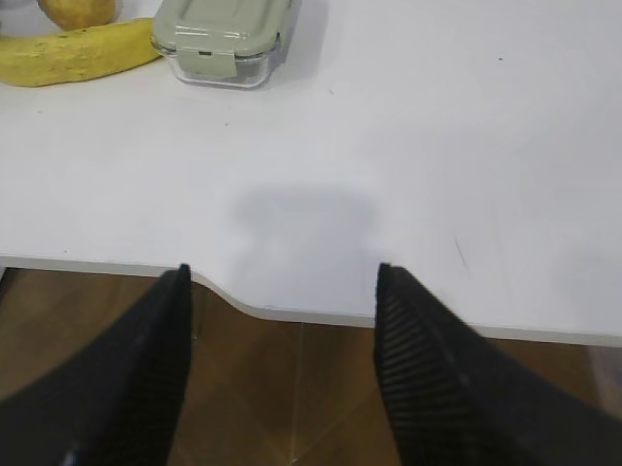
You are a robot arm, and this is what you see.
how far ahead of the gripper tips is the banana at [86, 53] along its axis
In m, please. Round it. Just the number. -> 0.36
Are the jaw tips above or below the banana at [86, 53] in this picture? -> below
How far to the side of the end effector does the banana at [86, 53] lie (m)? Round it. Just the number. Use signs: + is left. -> +0.16
